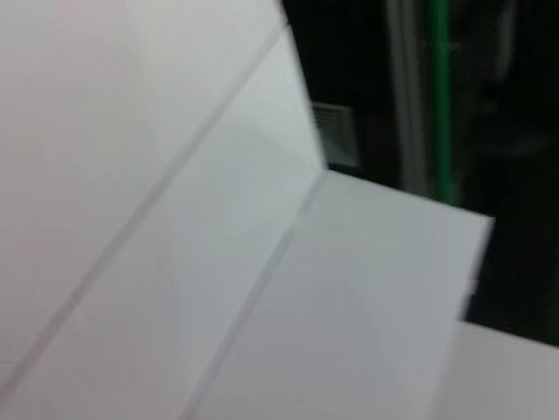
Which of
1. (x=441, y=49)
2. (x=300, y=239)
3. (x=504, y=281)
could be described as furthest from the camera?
(x=504, y=281)

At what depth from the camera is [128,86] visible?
730mm

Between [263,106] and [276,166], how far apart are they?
0.140 metres

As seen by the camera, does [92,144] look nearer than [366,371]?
Yes

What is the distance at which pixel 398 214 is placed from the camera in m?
1.205

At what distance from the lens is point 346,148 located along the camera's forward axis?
322.6cm

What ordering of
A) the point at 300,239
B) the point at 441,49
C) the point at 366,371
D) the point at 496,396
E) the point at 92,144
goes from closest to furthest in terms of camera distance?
the point at 92,144 < the point at 366,371 < the point at 300,239 < the point at 496,396 < the point at 441,49

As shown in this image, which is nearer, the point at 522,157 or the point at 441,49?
the point at 441,49

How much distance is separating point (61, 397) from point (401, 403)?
57.8 cm

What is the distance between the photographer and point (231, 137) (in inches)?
37.11

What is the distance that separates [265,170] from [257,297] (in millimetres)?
267

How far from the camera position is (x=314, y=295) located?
110.5cm

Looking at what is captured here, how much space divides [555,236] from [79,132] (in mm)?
3250

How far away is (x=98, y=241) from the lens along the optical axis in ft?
2.429

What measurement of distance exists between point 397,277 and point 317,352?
0.234 meters

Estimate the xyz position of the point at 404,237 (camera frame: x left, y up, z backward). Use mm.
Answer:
(-287, -55, -1170)

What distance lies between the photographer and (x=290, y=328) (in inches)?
42.03

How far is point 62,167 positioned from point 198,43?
296 millimetres

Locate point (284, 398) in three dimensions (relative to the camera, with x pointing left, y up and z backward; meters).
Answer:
(-0.019, -0.345, -0.992)

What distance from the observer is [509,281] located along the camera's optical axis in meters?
3.711

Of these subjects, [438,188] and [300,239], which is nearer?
[300,239]

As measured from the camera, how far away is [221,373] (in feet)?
3.362

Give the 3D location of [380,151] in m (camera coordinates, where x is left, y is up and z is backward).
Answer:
(-0.626, 0.357, -3.129)
